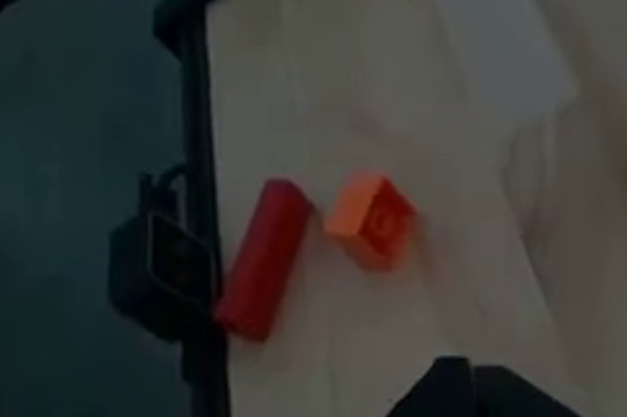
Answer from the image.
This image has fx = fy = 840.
Q: If the arm is centered on the red block at (252, 295) and needs to be centered on the small orange plastic block at (372, 218), does it move left or right in the camera view?
a: left b: right
A: b
Q: To drag the small orange plastic block at (372, 218) away from the red block at (252, 295), should I pull it rightward in the picture?
a: no b: yes
A: b
Q: If you pan a magnifier downward starting at the photo's top edge, which of the red block at (252, 295) or the small orange plastic block at (372, 218) does it pass over first?
a: the small orange plastic block b: the red block
A: a
Q: If the photo were read like a map with north at the top, which of the red block at (252, 295) or the small orange plastic block at (372, 218) would be further south?
a: the small orange plastic block b: the red block
A: b
